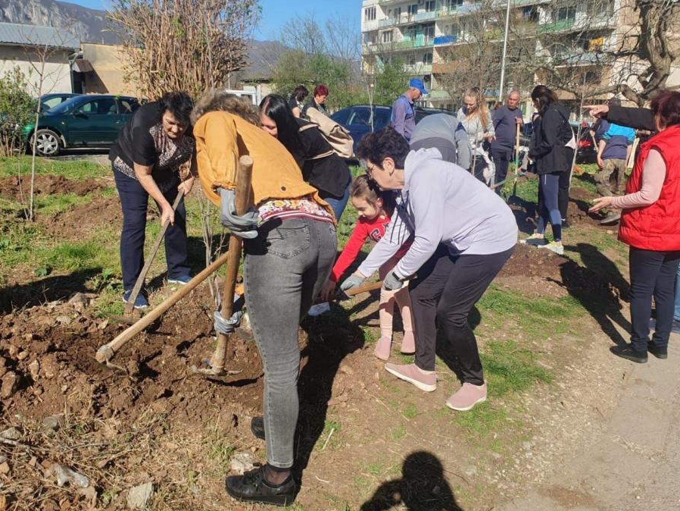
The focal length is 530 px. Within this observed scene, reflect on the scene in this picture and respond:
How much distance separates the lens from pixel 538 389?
3537 mm

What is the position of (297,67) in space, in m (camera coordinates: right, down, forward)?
(-2.63, -11.80, 33.68)

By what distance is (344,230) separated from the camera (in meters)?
6.43

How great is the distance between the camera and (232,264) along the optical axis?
2327 millimetres

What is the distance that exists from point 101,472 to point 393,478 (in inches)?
54.2

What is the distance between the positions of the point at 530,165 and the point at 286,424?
19.2 ft

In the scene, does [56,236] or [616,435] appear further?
[56,236]

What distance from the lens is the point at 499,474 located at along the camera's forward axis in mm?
2737

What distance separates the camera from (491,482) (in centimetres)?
268

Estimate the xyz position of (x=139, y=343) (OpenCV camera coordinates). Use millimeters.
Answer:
(-1306, 577, 3500)

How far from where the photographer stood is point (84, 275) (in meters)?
4.76

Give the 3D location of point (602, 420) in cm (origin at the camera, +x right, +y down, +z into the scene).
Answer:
(166, 104, 328)

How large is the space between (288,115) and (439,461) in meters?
2.33

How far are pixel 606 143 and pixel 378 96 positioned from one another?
70.0 feet

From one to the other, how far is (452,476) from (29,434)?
6.81 ft

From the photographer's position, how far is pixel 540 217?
699 cm

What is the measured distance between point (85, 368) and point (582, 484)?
9.33 feet

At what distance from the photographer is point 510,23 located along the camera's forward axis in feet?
74.5

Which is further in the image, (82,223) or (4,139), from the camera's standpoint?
(4,139)

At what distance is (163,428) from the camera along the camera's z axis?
2785 mm

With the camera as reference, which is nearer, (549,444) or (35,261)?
(549,444)

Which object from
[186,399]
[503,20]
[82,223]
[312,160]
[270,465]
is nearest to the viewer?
[270,465]

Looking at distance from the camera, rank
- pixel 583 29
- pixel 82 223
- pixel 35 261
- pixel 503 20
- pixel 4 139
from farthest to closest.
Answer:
pixel 503 20, pixel 583 29, pixel 4 139, pixel 82 223, pixel 35 261
